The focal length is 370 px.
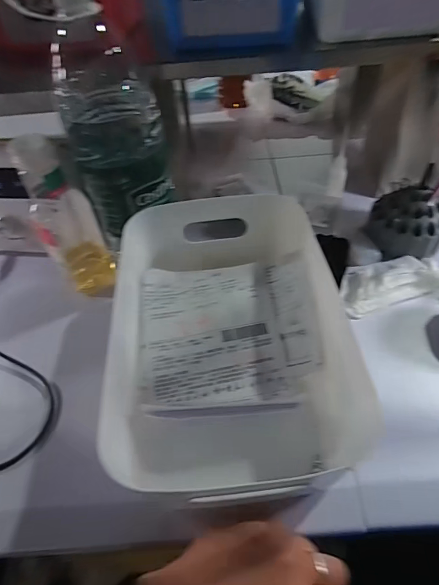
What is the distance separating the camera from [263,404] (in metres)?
0.364

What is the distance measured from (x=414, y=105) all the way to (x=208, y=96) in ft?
1.639

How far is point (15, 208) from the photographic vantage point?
19.76 inches

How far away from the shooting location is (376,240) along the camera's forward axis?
0.496m

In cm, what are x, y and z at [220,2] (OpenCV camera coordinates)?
(0.1, -29.3, 36.5)

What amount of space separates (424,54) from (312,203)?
8.56 inches

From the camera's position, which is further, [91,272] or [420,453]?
[91,272]

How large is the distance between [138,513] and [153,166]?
34.9 centimetres

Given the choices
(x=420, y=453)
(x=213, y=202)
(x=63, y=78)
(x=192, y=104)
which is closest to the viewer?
(x=63, y=78)

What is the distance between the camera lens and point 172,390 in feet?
1.227

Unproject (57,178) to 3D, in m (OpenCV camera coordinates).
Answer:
(-0.177, -0.124, 0.397)

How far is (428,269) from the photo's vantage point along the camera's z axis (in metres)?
0.474

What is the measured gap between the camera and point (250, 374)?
1.257 ft

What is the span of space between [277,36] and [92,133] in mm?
216

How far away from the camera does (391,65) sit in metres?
0.518

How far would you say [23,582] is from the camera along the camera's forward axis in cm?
89.5

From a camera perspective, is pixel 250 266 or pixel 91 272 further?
pixel 91 272

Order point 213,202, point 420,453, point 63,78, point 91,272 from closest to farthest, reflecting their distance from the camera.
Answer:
point 63,78, point 420,453, point 213,202, point 91,272

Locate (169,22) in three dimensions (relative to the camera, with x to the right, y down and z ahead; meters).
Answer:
(-0.053, -0.285, 0.383)

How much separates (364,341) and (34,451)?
371 millimetres

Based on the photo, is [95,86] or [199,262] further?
[199,262]

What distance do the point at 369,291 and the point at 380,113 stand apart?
303mm

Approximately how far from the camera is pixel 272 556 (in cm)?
26.3
